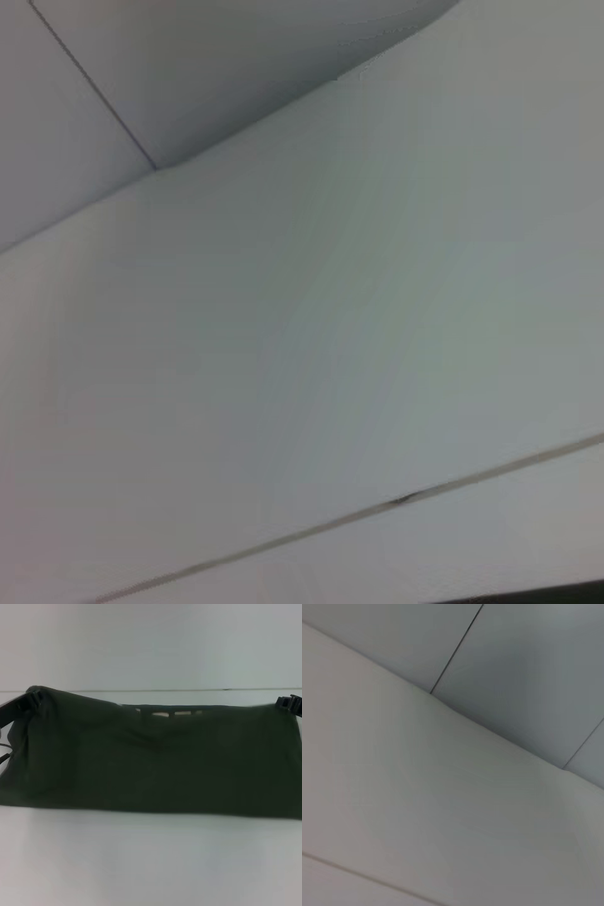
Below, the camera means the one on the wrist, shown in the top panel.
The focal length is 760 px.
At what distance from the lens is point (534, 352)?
1.146 feet

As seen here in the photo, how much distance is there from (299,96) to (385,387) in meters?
0.51

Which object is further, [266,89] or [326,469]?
[266,89]

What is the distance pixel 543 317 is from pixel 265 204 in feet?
1.18

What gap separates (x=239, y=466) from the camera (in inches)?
16.20

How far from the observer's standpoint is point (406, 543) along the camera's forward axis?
1.014 feet

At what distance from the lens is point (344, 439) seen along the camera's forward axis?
378mm

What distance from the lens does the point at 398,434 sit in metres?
0.36

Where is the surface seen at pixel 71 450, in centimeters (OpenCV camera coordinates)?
(-15.5, 10.1, 52.8)

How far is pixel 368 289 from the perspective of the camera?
474mm

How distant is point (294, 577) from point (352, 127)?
0.47 metres

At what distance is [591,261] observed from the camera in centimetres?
37.5

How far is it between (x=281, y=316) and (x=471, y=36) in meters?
0.37

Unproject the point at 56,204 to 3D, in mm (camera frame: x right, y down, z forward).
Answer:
(-296, -118, 947)

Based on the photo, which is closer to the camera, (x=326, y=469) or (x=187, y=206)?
(x=326, y=469)

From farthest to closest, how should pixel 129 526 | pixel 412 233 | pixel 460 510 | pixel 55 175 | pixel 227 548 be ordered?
pixel 55 175, pixel 412 233, pixel 129 526, pixel 227 548, pixel 460 510

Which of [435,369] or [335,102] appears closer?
[435,369]

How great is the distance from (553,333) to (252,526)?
0.559ft

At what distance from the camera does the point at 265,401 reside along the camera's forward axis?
0.44 meters

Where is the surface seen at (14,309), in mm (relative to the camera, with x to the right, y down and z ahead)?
(-306, 9, 839)

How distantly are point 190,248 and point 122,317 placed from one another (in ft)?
0.29

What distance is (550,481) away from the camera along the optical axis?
0.960ft

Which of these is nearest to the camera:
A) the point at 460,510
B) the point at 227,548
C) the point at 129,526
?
the point at 460,510
